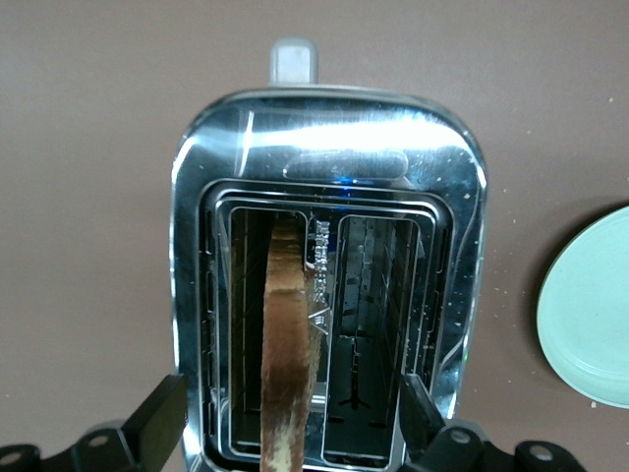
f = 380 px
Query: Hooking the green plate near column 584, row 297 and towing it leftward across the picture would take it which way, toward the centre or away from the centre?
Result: Toward the centre.
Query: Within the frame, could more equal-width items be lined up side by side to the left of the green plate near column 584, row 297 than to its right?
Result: Yes.
